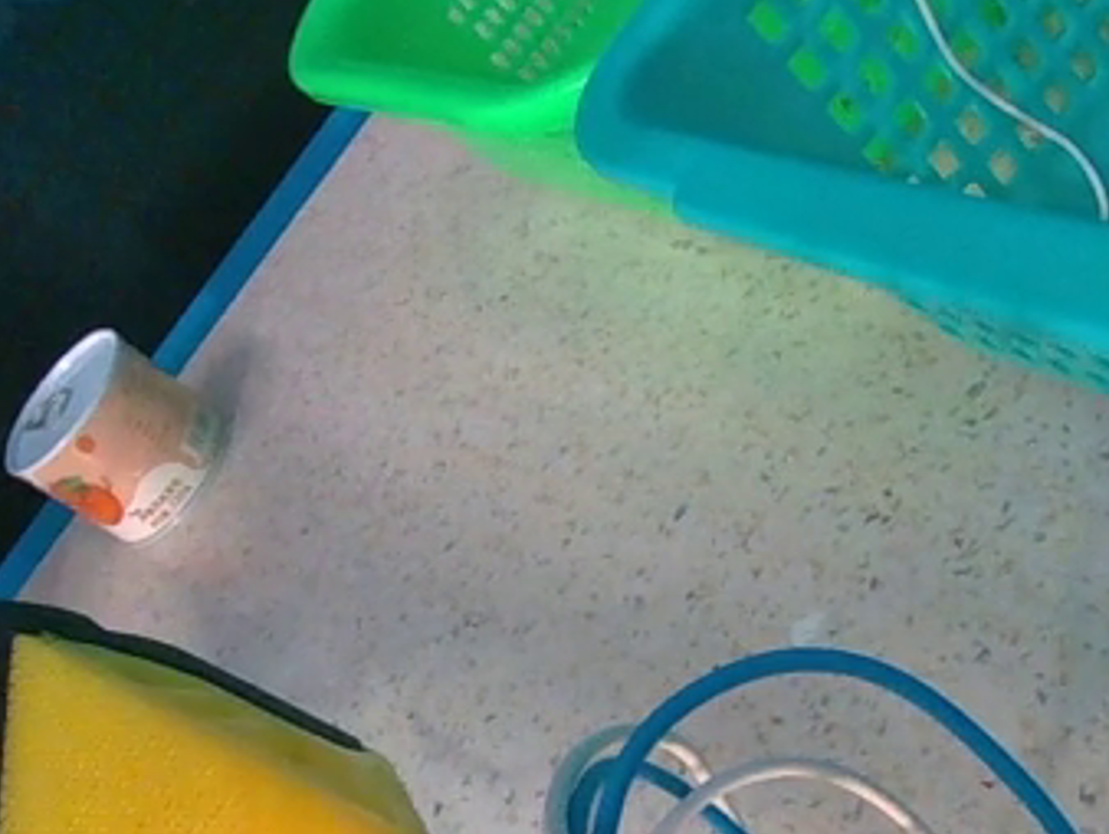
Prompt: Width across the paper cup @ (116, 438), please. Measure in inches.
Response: 3.4 inches

